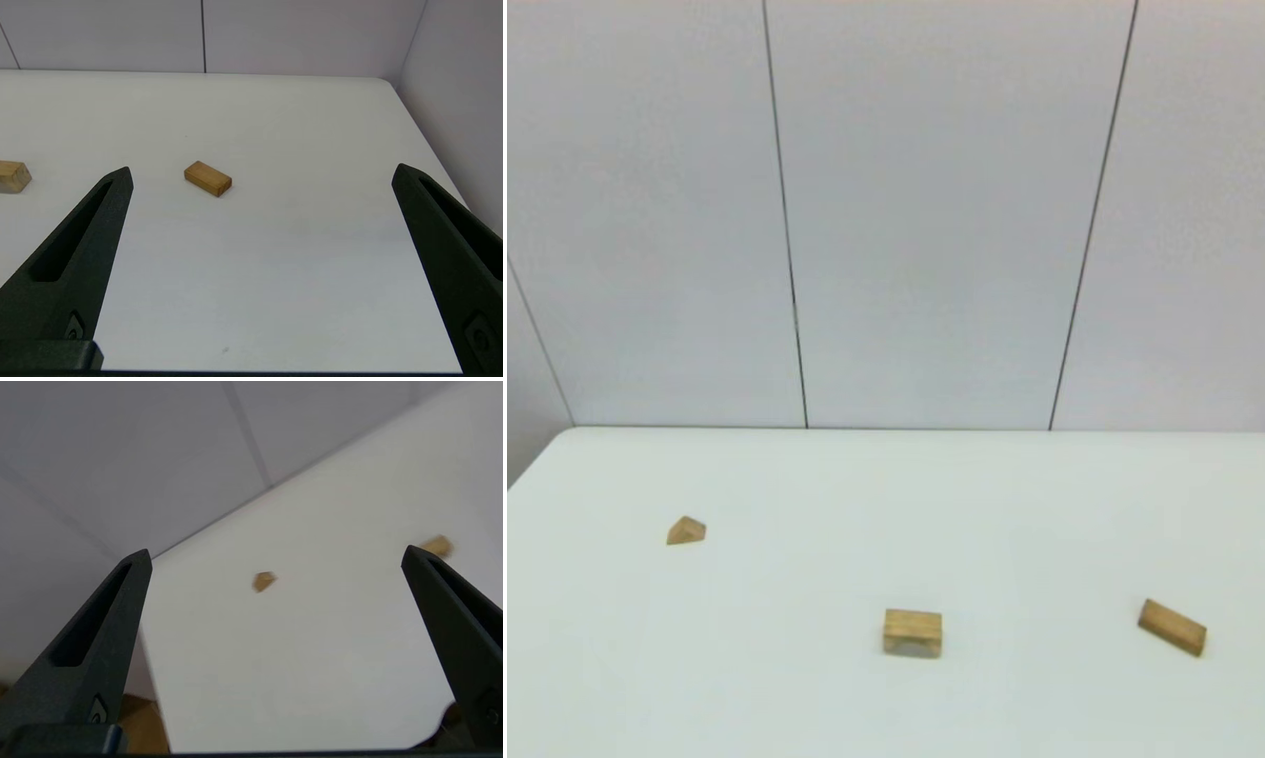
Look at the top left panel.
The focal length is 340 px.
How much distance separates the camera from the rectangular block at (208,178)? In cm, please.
From where the picture was taken, the rectangular block at (208,178) is about 42.6 cm away.
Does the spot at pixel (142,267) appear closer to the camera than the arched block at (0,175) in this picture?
yes
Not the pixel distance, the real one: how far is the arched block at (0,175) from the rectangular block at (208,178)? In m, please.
Measured point to point, the arched block at (0,175) and the rectangular block at (208,178) are 0.258 m apart.
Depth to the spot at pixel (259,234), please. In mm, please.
The spot at pixel (259,234) lies at roughly 386 mm from the camera.
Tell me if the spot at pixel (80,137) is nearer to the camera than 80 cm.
yes
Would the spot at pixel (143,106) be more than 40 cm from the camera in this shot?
yes
